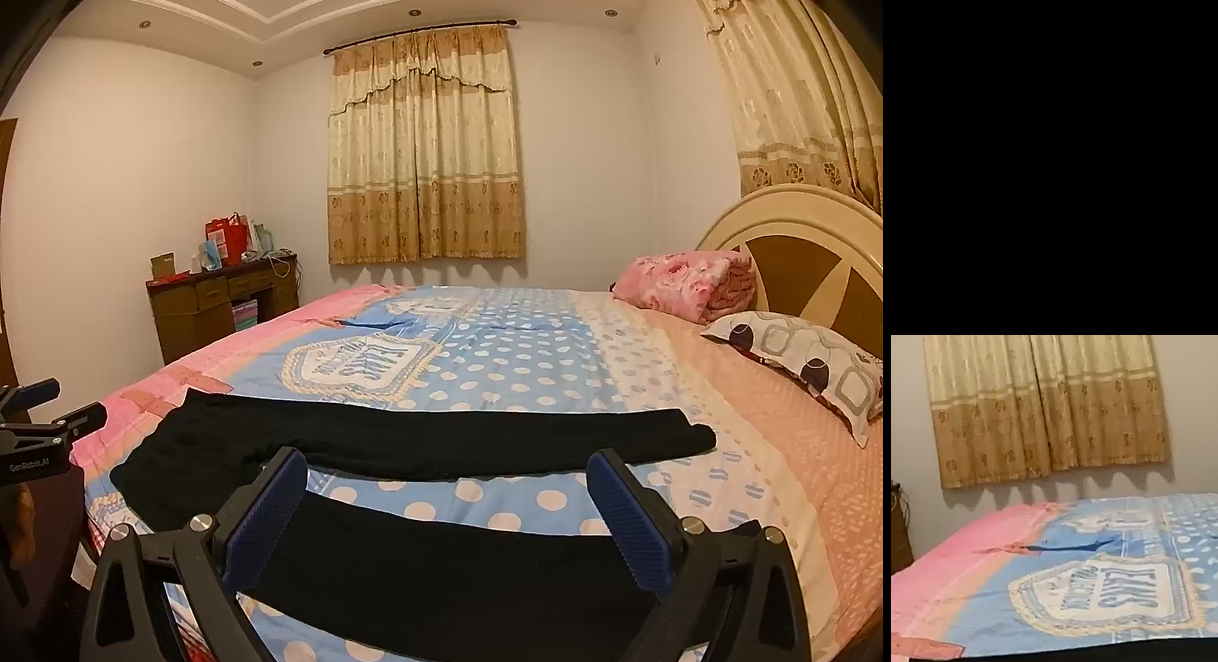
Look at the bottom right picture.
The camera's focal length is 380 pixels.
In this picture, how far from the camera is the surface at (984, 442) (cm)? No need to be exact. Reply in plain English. Measured from the camera, the surface at (984, 442) is 248 centimetres away.
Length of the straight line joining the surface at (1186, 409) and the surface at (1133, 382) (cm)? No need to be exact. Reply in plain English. The straight-line distance between the surface at (1186, 409) and the surface at (1133, 382) is 37 centimetres.
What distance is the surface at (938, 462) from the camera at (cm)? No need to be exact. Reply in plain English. Relative to the camera, the surface at (938, 462) sits at a depth of 261 centimetres.
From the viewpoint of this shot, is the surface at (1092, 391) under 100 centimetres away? no
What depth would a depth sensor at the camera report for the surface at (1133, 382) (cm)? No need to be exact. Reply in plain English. The camera is separated from the surface at (1133, 382) by 231 centimetres.
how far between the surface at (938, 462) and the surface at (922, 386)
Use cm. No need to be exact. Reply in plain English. Going straight from the surface at (938, 462) to the surface at (922, 386) covers 58 centimetres.
